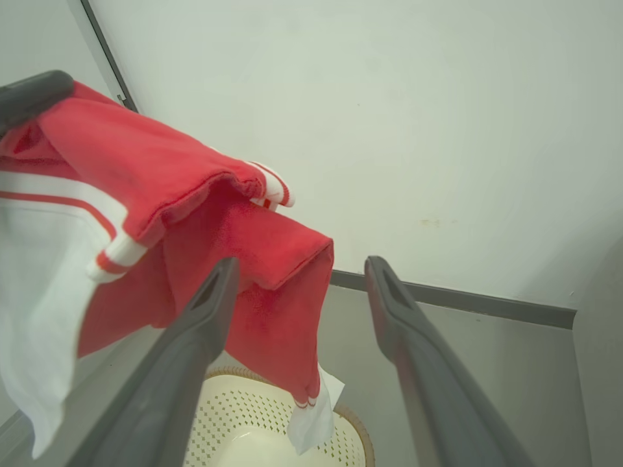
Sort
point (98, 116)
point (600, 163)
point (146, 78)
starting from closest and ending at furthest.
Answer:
point (98, 116), point (600, 163), point (146, 78)

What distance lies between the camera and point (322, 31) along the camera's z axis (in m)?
0.49

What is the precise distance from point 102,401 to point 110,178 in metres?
0.72

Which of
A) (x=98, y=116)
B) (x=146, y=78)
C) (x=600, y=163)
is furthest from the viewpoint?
(x=146, y=78)

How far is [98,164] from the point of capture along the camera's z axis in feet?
0.40

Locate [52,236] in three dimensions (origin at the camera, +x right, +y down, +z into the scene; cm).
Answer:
(-10.8, 0.1, 13.2)

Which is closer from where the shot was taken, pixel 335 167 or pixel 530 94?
pixel 530 94

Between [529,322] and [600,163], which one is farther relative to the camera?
[529,322]

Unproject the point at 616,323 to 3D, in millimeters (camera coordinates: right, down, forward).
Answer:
(334, 98, 326)

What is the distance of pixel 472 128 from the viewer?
0.46 metres

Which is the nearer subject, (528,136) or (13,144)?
(13,144)

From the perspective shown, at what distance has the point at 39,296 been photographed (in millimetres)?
135

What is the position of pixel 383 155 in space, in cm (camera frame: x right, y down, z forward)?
(12.2, -13.2, 54.6)

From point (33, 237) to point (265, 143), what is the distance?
54.9 centimetres

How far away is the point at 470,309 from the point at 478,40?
0.47 m

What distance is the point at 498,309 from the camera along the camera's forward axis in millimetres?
595

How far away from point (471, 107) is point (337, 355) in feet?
1.61

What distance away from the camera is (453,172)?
1.650ft

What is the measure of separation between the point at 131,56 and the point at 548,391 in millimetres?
1014

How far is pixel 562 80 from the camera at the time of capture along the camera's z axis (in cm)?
38.1

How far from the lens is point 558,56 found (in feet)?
1.22

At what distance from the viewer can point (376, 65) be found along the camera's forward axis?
477 millimetres

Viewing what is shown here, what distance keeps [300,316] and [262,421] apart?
43.8cm
